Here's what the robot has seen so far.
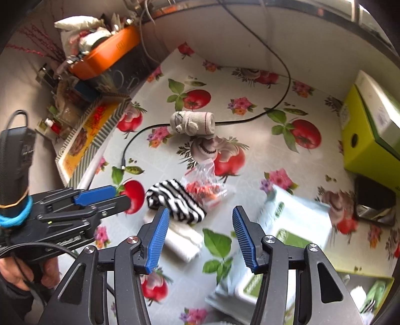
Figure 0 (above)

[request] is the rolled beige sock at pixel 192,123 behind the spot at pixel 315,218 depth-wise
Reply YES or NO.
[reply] YES
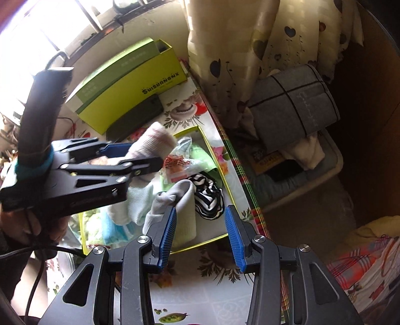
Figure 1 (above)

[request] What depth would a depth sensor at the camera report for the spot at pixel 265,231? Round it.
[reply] about 17 centimeters
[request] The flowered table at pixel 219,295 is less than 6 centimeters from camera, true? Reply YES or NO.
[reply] NO
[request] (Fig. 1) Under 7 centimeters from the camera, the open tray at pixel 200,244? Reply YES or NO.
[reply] NO
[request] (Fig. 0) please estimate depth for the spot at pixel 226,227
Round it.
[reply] about 21 centimeters
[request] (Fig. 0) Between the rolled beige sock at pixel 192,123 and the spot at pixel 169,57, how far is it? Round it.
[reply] about 22 centimeters
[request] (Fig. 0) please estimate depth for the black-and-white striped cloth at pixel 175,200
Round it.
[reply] about 20 centimeters
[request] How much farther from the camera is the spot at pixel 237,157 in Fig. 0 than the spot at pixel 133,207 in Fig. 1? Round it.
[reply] 6 centimeters
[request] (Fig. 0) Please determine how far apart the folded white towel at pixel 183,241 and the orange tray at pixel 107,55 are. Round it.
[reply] about 47 centimeters
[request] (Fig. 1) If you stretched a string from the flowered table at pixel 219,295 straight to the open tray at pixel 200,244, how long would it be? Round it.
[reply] about 9 centimeters
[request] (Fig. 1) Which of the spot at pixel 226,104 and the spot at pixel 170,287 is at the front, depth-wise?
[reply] the spot at pixel 170,287
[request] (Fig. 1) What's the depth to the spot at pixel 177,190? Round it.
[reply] about 16 centimeters
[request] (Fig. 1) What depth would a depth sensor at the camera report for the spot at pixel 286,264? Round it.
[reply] about 6 centimeters
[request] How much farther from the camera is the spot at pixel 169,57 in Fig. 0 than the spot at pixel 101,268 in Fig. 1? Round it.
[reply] 25 centimeters
